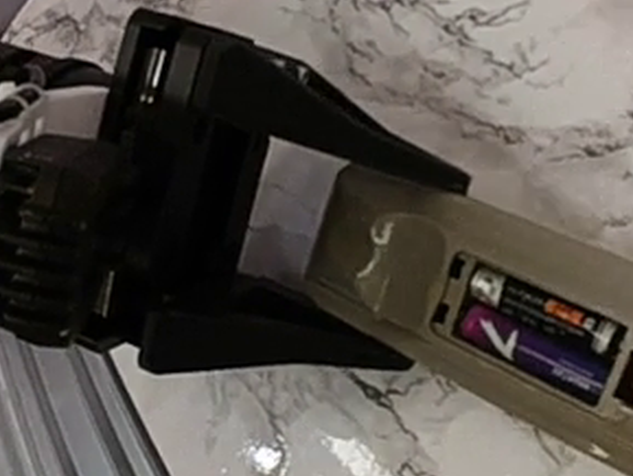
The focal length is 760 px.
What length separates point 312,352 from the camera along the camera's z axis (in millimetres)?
214

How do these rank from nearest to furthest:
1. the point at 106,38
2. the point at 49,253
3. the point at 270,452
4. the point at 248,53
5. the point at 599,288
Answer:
the point at 49,253 → the point at 599,288 → the point at 248,53 → the point at 270,452 → the point at 106,38

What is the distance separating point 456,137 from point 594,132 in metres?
0.05

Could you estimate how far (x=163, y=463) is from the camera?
28.0 cm

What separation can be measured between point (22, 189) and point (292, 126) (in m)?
0.08

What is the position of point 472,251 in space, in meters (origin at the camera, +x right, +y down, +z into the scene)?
(0.041, 0.003, 0.195)

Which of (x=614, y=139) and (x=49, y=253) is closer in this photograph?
(x=49, y=253)

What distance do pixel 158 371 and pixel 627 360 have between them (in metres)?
0.13

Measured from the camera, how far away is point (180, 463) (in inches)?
10.83

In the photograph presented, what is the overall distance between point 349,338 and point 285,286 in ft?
0.21

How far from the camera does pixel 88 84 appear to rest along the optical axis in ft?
0.74

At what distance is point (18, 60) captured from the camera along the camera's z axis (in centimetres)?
23.9

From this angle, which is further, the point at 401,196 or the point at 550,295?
the point at 401,196

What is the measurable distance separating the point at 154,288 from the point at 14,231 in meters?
0.09

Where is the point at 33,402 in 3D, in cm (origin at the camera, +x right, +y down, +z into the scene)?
(-13.8, 7.9, 34.6)

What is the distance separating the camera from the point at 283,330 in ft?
0.70

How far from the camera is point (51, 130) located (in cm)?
18.0

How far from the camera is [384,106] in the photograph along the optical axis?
286 mm

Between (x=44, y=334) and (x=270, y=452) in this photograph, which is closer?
(x=44, y=334)

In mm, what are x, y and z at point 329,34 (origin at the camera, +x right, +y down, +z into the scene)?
(5, -89, 323)

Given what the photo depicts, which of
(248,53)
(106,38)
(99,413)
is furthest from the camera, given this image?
(106,38)

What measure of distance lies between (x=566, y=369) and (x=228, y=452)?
136mm

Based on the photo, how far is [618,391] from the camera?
0.17m
